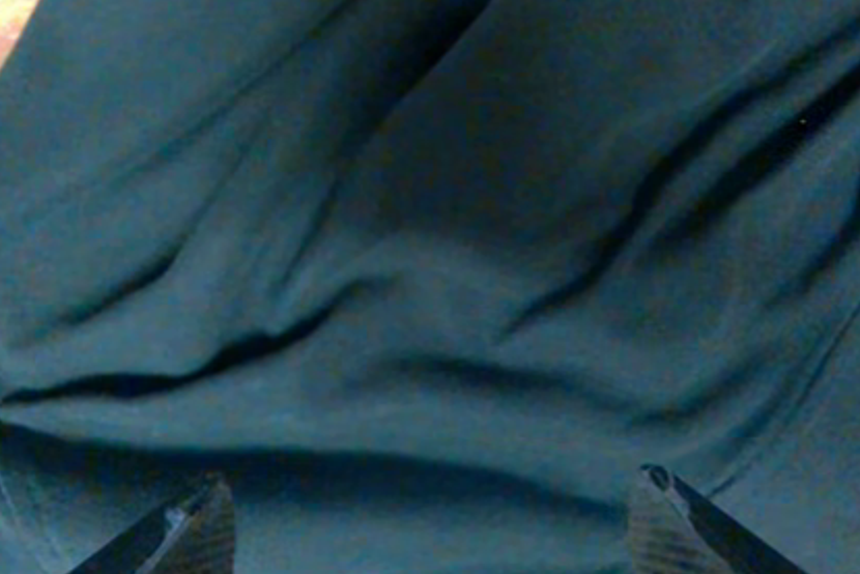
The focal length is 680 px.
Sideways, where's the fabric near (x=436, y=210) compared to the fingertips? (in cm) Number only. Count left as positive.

-0.2

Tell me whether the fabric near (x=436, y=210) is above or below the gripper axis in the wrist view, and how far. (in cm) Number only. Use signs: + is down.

-0.3

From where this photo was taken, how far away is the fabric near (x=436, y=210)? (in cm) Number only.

20.9

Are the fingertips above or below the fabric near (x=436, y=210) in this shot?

below

